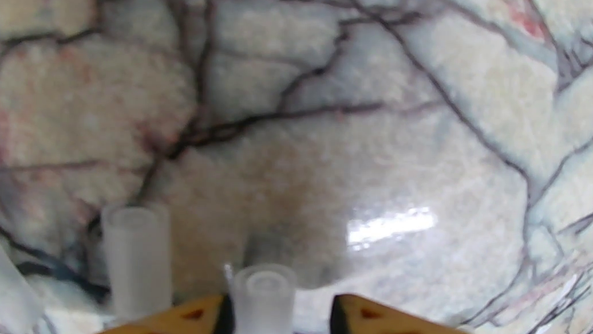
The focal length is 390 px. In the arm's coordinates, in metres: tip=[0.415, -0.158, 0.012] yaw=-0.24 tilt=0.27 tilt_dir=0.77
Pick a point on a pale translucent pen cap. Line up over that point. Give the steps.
Pale translucent pen cap: at (264, 326)
Where the gripper would land: (261, 292)
Gap right in the image ≈ 0.000 m
Gap up in the image ≈ -0.013 m
Image right, in the arm's axes = (cos(yaw), sin(yaw)) = (cos(-0.24), sin(-0.24)) = (0.971, -0.238)
Image up, in the arm's axes = (-sin(yaw), cos(yaw)) = (0.238, 0.971)
Move = gap right × image right + gap up × image up = 0.000 × (0.971, -0.238) + (-0.013) × (0.238, 0.971) = (-0.003, -0.013) m
Target = tip + move = (0.415, -0.158) + (-0.003, -0.013) = (0.412, -0.171) m
Length of the move = √((-0.003)² + (-0.013)²) = 0.013 m
Lined up already (within 0.02 m)? 0.013 < 0.02, so yes
